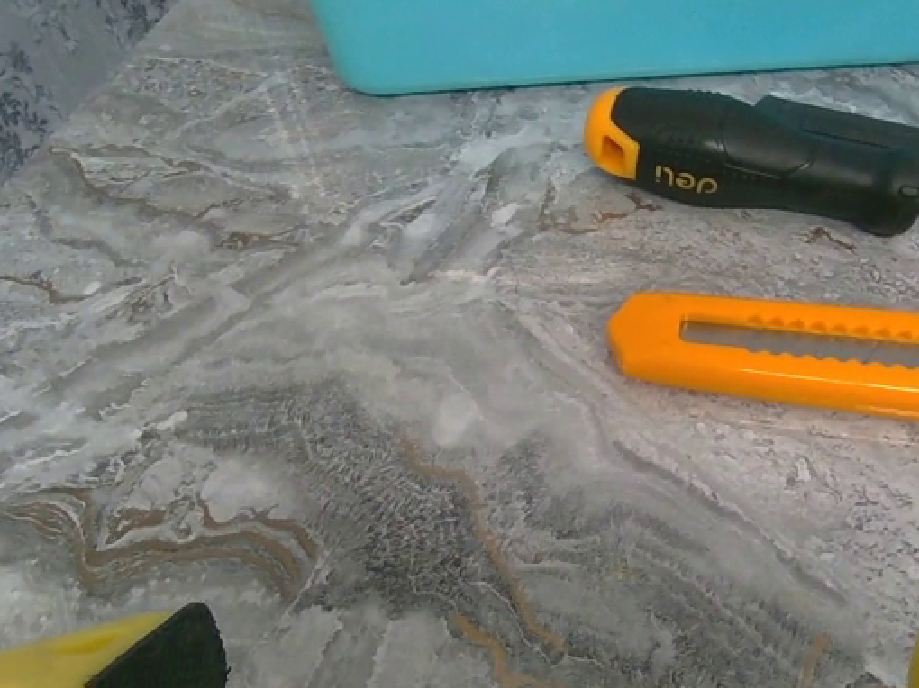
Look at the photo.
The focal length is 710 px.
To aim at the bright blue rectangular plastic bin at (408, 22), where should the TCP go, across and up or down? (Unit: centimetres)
left: 4.9 and up: 8.1
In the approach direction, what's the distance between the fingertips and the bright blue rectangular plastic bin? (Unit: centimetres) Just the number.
19.0
